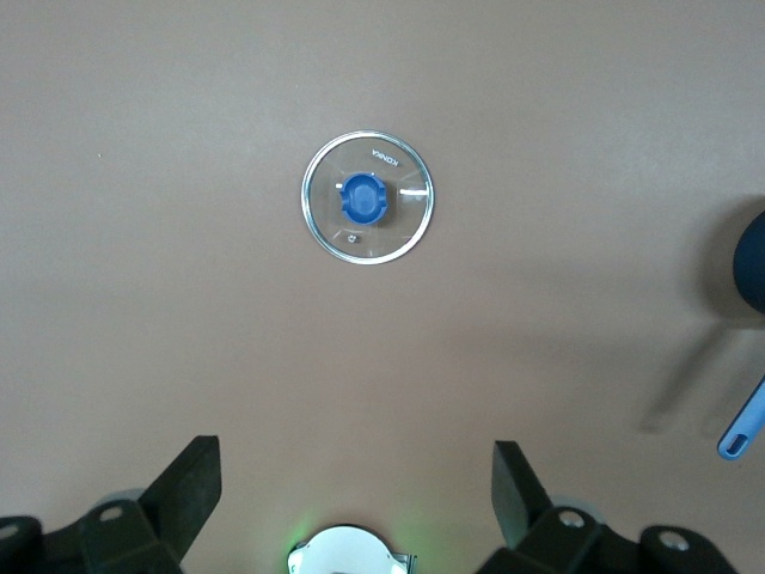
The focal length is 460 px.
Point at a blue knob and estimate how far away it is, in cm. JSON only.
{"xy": [362, 194], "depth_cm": 55.5}
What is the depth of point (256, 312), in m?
0.656
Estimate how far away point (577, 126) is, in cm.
57.8
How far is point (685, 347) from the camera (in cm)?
62.6
